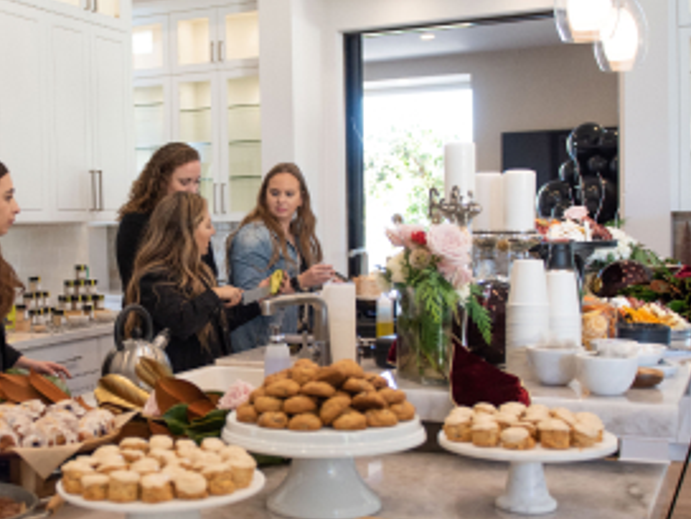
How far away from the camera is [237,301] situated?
154 inches

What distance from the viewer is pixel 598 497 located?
1.81 m

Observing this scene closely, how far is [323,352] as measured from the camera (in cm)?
250

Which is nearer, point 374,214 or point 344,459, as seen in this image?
point 344,459

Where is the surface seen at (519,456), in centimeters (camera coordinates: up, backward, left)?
(-30, -161, -26)

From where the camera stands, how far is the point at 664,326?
3140 mm

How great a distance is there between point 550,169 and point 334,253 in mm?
2742

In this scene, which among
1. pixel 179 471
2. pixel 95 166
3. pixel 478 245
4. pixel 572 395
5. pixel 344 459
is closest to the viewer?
pixel 179 471

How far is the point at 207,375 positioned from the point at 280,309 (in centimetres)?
26

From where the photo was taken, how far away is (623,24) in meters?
4.65

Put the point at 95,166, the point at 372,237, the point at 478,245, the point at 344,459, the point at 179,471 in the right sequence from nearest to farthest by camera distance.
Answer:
the point at 179,471, the point at 344,459, the point at 478,245, the point at 95,166, the point at 372,237

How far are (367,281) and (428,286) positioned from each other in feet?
1.33

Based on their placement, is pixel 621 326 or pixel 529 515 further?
pixel 621 326

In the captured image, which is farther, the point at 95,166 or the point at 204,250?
the point at 95,166

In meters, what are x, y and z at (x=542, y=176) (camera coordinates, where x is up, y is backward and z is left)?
(0.69, -9.01, -1.63)

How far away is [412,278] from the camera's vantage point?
91.3 inches

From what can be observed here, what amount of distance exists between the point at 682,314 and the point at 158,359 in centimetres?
226

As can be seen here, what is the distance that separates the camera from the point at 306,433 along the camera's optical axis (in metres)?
1.51

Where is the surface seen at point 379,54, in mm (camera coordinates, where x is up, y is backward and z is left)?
(1540, -7890, -242)

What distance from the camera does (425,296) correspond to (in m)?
2.32

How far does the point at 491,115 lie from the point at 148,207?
5.52 meters

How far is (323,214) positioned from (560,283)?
460cm

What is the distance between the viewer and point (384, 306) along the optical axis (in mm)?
2812
